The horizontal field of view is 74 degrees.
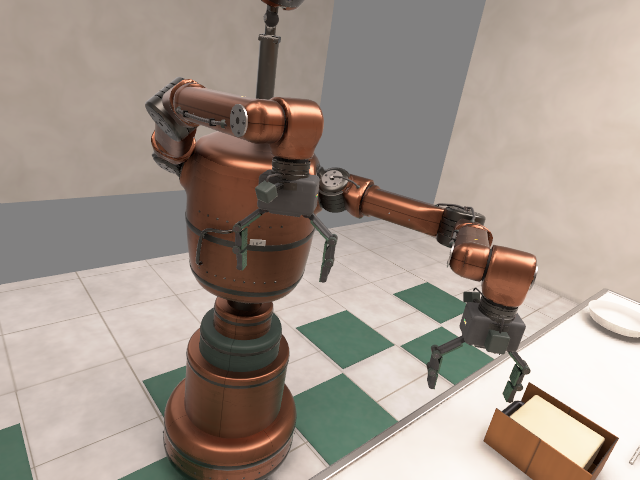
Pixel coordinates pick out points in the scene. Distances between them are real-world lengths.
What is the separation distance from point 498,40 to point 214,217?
3449 mm

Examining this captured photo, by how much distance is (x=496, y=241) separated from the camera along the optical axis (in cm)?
388.6

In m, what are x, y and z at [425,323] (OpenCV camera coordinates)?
(0.702, 0.556, 2.825)

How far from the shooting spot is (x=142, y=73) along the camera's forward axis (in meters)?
3.96

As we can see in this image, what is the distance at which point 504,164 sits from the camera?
372.7cm

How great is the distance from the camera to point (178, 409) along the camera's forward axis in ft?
5.28

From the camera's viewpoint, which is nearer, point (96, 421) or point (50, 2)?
point (96, 421)

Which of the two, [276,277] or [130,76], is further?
[130,76]

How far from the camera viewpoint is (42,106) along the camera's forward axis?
356.6 cm

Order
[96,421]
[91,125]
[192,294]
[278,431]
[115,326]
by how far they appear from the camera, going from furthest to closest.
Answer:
[91,125] > [192,294] > [115,326] > [96,421] > [278,431]

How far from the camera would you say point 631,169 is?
3035 millimetres

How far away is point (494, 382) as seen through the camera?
1.00m

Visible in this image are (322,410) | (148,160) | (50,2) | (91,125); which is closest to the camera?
(322,410)

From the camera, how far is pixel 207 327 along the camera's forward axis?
1492 mm

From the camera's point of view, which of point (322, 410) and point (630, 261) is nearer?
point (322, 410)

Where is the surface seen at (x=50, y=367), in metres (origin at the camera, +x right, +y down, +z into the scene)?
(-1.263, 0.597, 1.988)

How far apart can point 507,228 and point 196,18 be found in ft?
11.55

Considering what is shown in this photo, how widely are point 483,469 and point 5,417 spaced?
1.84 m

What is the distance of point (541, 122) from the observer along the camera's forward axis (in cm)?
344.7

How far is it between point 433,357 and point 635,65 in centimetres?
323.5

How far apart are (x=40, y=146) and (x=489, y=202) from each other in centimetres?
399.8

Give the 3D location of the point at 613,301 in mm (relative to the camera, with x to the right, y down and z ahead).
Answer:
(1052, 220, 1521)

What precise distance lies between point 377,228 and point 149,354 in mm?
2781
